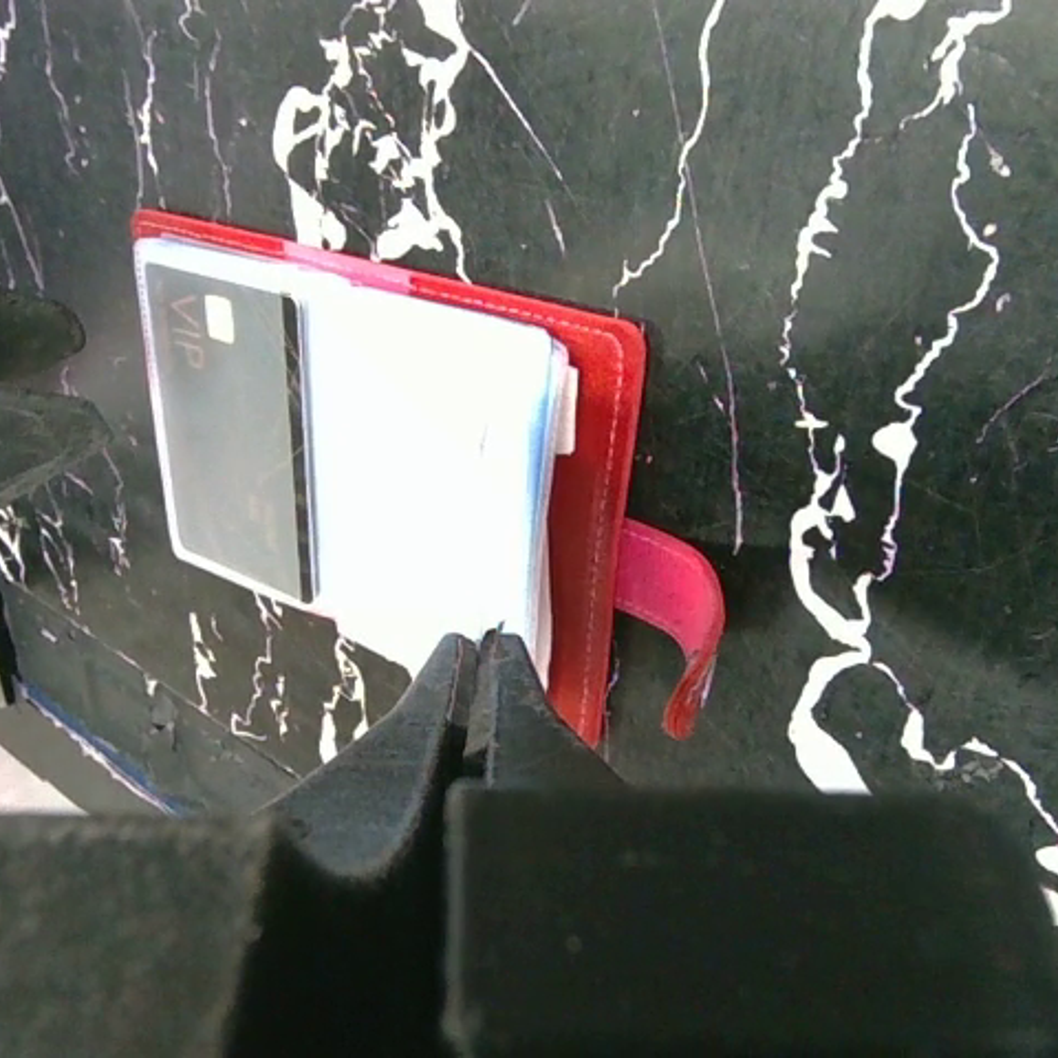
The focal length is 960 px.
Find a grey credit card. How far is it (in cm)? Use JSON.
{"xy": [225, 329], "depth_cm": 23.9}
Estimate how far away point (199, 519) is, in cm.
27.7
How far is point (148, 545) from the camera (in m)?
0.328
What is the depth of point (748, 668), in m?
0.197
